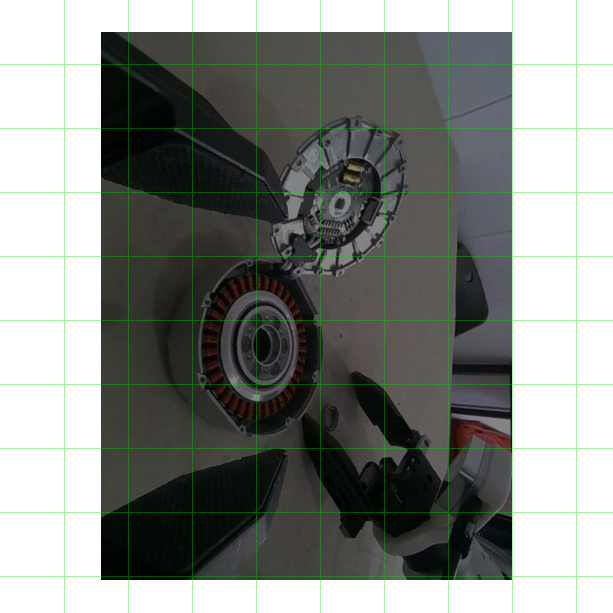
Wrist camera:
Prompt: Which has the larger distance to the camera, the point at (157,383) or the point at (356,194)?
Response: point at (356,194)

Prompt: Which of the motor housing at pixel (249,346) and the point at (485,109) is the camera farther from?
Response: point at (485,109)

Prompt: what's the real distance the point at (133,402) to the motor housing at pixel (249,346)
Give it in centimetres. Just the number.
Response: 5.8

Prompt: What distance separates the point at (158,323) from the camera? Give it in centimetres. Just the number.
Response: 15.9

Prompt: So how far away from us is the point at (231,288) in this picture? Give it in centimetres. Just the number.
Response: 16.9

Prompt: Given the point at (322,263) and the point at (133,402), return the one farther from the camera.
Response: point at (322,263)

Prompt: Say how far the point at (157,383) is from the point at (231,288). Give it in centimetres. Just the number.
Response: 5.7

